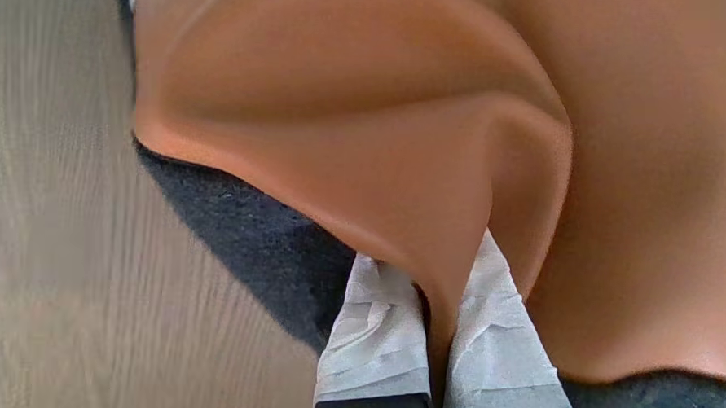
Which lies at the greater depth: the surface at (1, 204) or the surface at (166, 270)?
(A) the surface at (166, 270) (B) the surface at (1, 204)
(A)
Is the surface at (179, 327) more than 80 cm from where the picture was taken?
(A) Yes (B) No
(B)
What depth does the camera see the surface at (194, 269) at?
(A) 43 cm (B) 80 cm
(A)
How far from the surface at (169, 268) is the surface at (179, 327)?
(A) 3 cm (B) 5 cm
(B)
